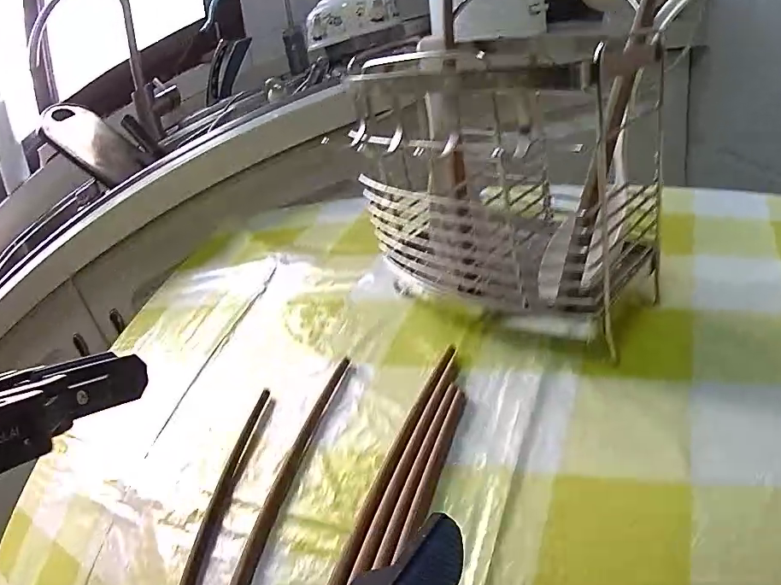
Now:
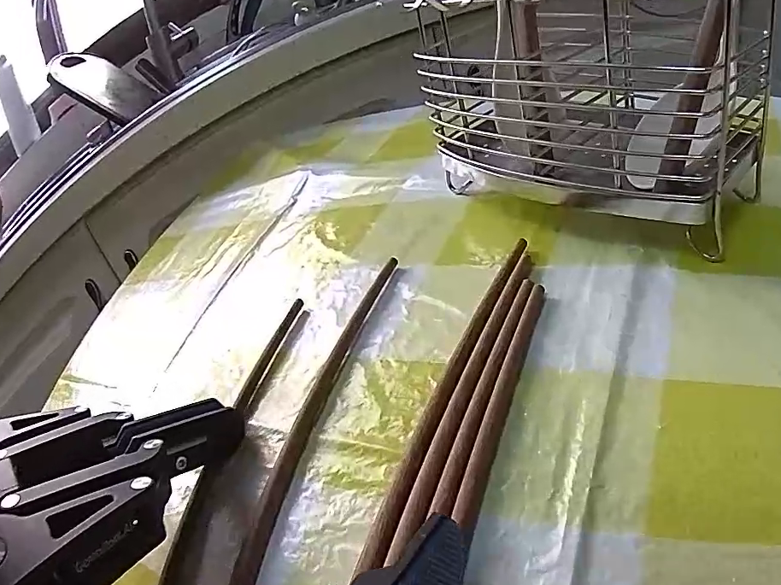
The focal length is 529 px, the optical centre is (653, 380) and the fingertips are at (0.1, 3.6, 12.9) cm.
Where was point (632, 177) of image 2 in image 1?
[537, 297]
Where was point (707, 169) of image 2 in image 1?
[596, 293]
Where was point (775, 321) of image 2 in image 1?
[656, 422]
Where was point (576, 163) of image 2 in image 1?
[491, 285]
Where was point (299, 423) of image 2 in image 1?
[270, 498]
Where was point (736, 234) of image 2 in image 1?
[632, 338]
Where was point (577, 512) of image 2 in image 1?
[480, 581]
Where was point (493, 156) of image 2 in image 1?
[427, 272]
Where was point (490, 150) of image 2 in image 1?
[424, 267]
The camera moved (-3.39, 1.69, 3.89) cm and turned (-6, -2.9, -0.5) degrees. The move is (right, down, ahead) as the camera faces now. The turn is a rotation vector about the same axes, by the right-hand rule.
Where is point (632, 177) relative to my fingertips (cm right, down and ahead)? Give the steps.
Same point in image 1: (537, 297)
Lens distortion: small
Without the rotation = (537, 297) rotated by (6, 2.9, 0.5) degrees = (564, 239)
Shift in x = 564 - 632 = -68 px
Pixels from centre = 564 - 653 = -89 px
Depth = (focal length * move right - pixels from centre * move ahead) / shift = (529 * (-3.39) - (-89) * 3.89) / (-68) = (-1793.31 - (-346.21)) / (-68) = -1447.1 / (-68) = 21.3 cm
Right of the camera ~ -0.9 cm
Down from the camera ~ -8.6 cm
From the fingertips = (right, down, depth) - fingertips = (-0.9, -8.6, 21.3) - (0.1, 3.6, 12.9) = (-1.0, -12.2, 8.4) cm
Between the fingers? no
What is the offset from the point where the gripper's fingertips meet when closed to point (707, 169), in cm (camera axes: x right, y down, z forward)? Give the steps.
Same point in image 1: (596, 293)
Lens distortion: small
Without the rotation = (596, 293) rotated by (6, 2.9, 0.5) degrees = (623, 235)
Shift in x = 623 - 707 = -84 px
Pixels from centre = 623 - 653 = -30 px
Depth = (focal length * move right - pixels from centre * move ahead) / shift = (529 * (-3.39) - (-30) * 3.89) / (-84) = (-1793.31 - (-116.7)) / (-84) = -1676.61 / (-84) = 20.0 cm
Right of the camera ~ 2.2 cm
Down from the camera ~ -8.5 cm
From the fingertips = (right, down, depth) - fingertips = (2.2, -8.5, 20.0) - (0.1, 3.6, 12.9) = (2.1, -12.1, 7.1) cm
Between the fingers? no
